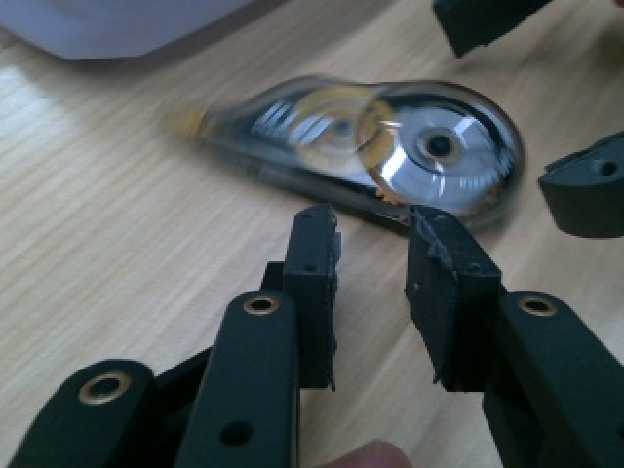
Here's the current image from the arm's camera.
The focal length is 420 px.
Query: Please tell me how long the correction tape dispenser at pixel (385, 147) is. I need it in inches. Roughly is fine.
Result: about 3 inches
Query: What distance separates the correction tape dispenser at pixel (385, 147) from the camera (inches)? Roughly is fine.
Result: about 5 inches
